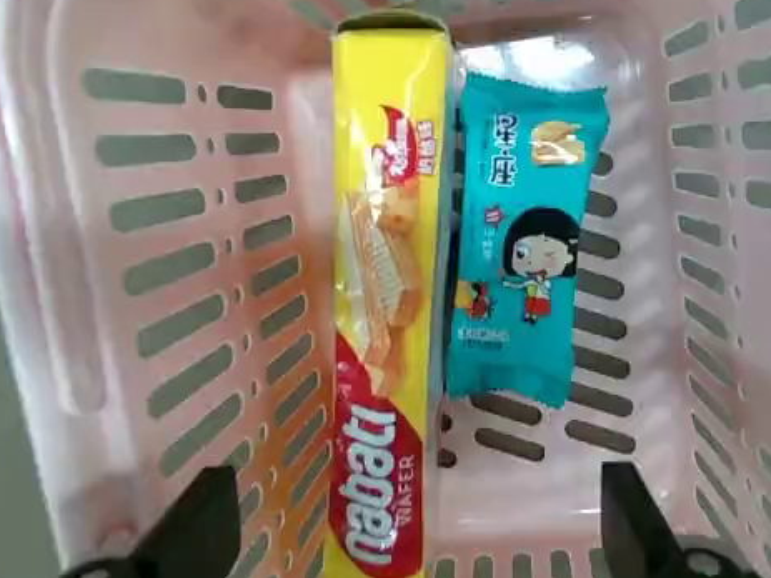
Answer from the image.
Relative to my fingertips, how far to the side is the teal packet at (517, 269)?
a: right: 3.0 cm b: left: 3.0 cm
a
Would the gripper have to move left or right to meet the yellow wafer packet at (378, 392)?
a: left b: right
a
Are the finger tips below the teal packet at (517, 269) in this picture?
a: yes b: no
a
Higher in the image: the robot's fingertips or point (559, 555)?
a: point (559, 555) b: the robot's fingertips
b
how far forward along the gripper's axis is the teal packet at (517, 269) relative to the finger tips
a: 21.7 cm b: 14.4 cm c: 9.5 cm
c
